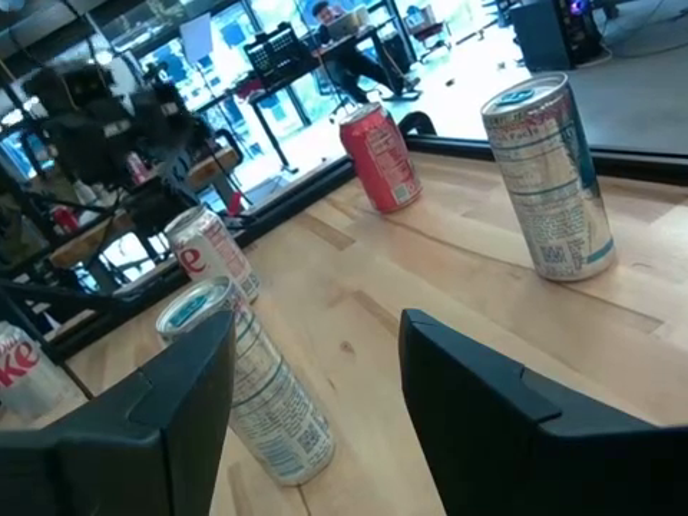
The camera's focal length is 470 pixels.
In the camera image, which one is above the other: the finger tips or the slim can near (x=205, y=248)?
In the camera image, the slim can near (x=205, y=248) is above the finger tips.

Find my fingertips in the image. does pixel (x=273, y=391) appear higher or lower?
In the image, pixel (x=273, y=391) appears lower than the fingertips.

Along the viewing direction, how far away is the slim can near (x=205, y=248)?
0.522 meters from the camera.

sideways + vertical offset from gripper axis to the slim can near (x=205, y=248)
Move the gripper 0.100 meters to the left and 0.118 meters down.

